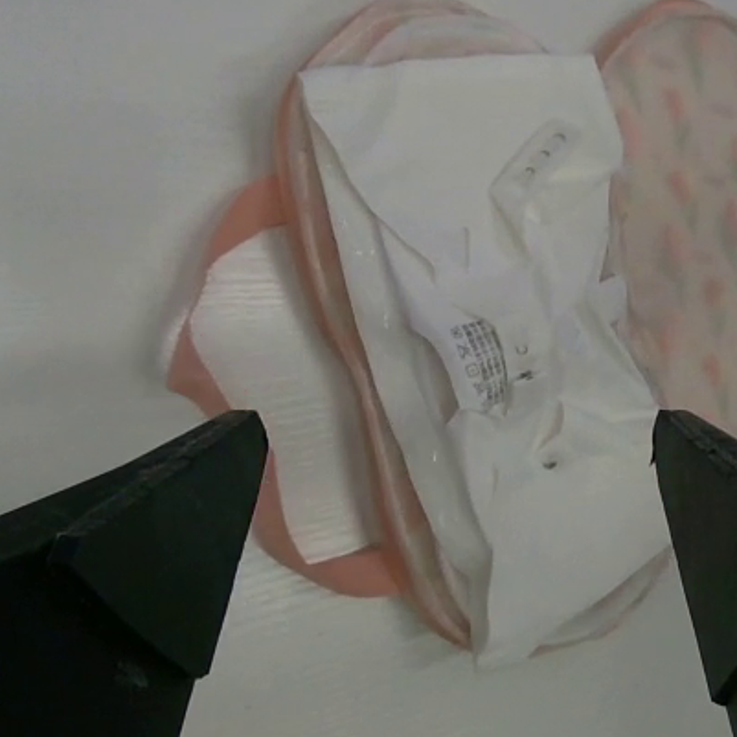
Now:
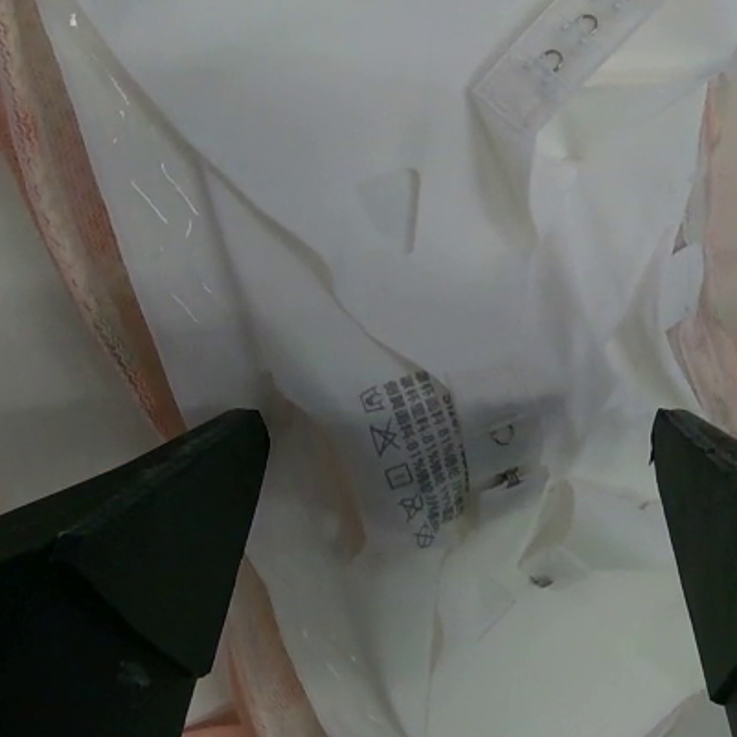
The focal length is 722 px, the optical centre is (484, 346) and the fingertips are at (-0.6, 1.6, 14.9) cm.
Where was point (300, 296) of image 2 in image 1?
[422, 283]
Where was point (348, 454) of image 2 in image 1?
[446, 358]
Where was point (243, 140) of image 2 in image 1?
[395, 211]
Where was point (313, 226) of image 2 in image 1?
[427, 249]
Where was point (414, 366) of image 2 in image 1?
[475, 317]
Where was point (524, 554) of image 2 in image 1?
[539, 446]
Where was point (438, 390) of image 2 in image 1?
[488, 328]
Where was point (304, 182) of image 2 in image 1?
[421, 230]
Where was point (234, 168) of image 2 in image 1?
[392, 222]
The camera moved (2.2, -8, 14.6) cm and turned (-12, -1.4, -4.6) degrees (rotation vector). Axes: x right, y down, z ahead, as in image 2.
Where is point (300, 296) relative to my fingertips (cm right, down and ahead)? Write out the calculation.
Same point in image 1: (422, 283)
Lens distortion: small
Without the rotation = (422, 283) rotated by (12, 1.4, 4.6) degrees = (449, 122)
Parallax in y = 122 − 296 = -174 px
Pixels from centre = 122 − 346 = -224 px
Depth = (focal length × move down − pixels from centre × move ahead) ÷ parallax = (722 × (-8) − (-224) × 14.6) ÷ (-174) = (-5776 − (-3270.4)) ÷ (-174) = -2505.6 ÷ (-174) = 14.4 cm
Right of the camera = (x − centre x) × depth ÷ focal length = (300 − 484) × 14.4 ÷ 722 = -3.7 cm
Down from the camera = (y − centre y) × depth ÷ focal length = (296 − 346) × 14.4 ÷ 722 = -1.0 cm
Offset = (right, down, depth) − fingertips = (-3.7, -1.0, 14.4) − (-0.6, 1.6, 14.9) = (-3.1, -2.6, -0.5) cm
Between the fingers? no
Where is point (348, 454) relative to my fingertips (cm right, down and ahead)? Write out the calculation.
Same point in image 1: (446, 358)
Lens distortion: small
Without the rotation = (446, 358) rotated by (12, 1.4, 4.6) degrees = (468, 203)
Parallax in y = 203 − 454 = -251 px
Pixels from centre = 203 − 346 = -143 px
Depth = (focal length × move down − pixels from centre × move ahead) ÷ parallax = (722 × (-8) − (-143) × 14.6) ÷ (-251) = (-5776 − (-2087.8)) ÷ (-251) = -3688.2 ÷ (-251) = 14.7 cm
Right of the camera = (x − centre x) × depth ÷ focal length = (348 − 484) × 14.7 ÷ 722 = -2.8 cm
Down from the camera = (y − centre y) × depth ÷ focal length = (454 − 346) × 14.7 ÷ 722 = 2.2 cm
Offset = (right, down, depth) − fingertips = (-2.8, 2.2, 14.7) − (-0.6, 1.6, 14.9) = (-2.2, 0.6, -0.2) cm
Between the fingers? maybe
